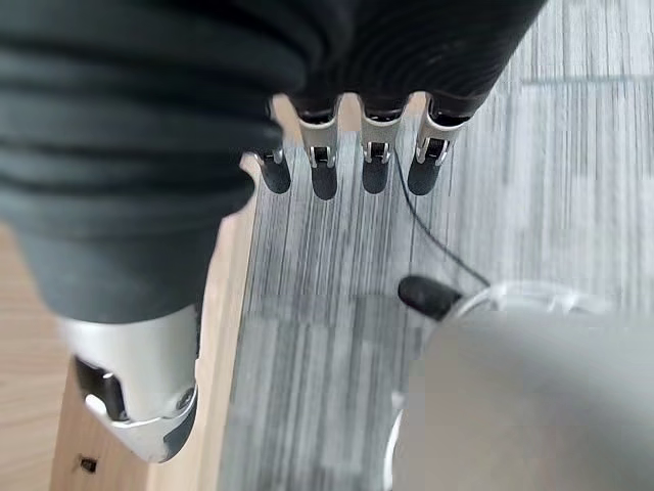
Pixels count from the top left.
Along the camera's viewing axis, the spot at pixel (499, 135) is 60.3 cm out.
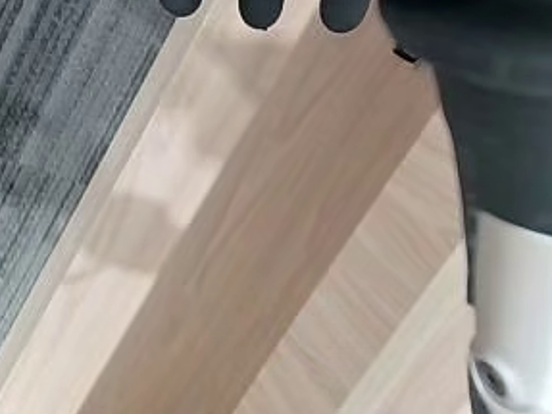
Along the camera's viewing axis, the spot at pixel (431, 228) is 72.8 cm out.
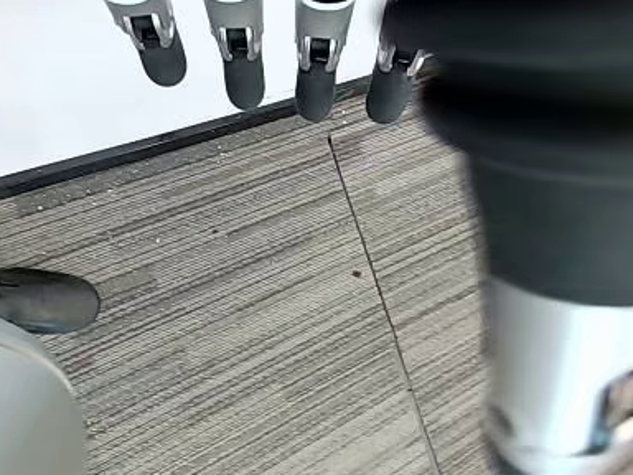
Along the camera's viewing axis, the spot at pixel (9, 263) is 53.6 cm out.
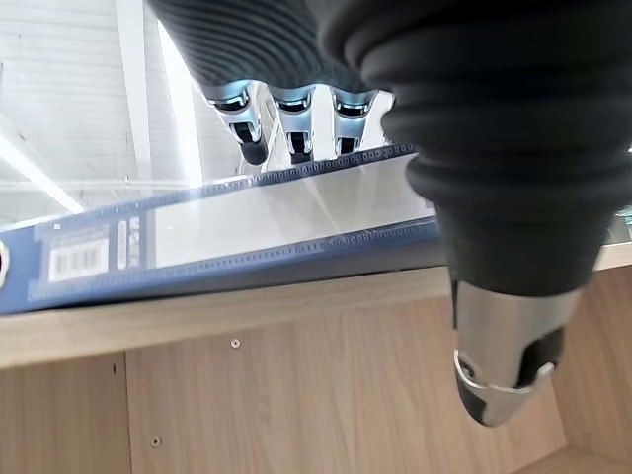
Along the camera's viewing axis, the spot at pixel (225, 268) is 11.3 cm out.
